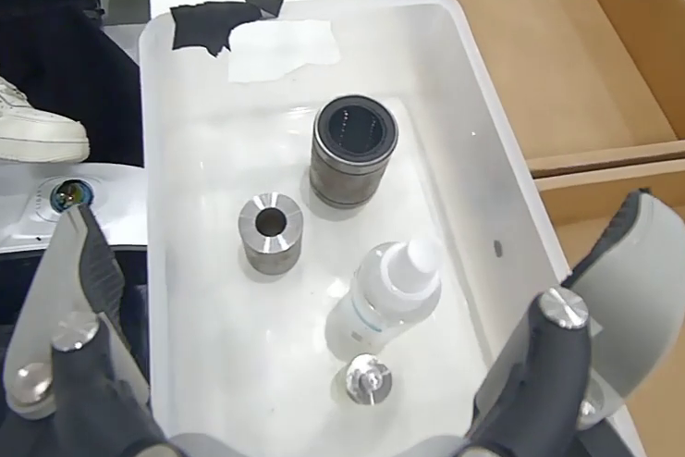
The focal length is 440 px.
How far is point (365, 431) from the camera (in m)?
0.257
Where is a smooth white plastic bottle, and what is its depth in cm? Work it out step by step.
Location: (393, 291)
Edge pixels: (359, 264), (407, 328)
Size in pixels = √((407 − 359)² + (328 − 264)²) = 80 px
Actual size ≈ 3.6 cm
Distance from the camera = focal length × actual size / size in pixels = 440 × 3.6 / 80 = 19.8 cm
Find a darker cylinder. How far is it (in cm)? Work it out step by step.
Location: (356, 132)
Edge pixels: (326, 202), (370, 98)
Size in pixels = √((370 − 326)² + (202 − 98)²) = 113 px
Actual size ≈ 7.6 cm
Distance from the camera = focal length × actual size / size in pixels = 440 × 7.6 / 113 = 29.6 cm
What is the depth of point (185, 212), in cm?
30.6
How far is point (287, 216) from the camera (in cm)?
25.8
